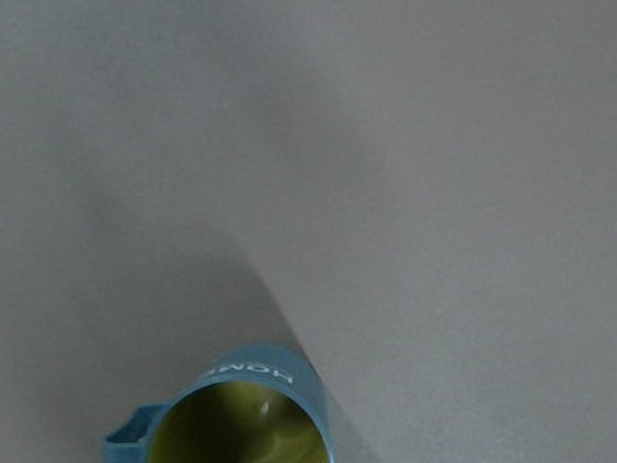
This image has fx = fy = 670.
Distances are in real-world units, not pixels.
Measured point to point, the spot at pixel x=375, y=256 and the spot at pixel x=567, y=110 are 13cm apart.
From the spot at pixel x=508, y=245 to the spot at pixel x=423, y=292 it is 5cm.
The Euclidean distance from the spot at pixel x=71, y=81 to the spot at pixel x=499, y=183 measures 25cm.
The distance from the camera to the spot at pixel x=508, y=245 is 37cm.
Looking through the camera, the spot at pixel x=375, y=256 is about 38cm away.
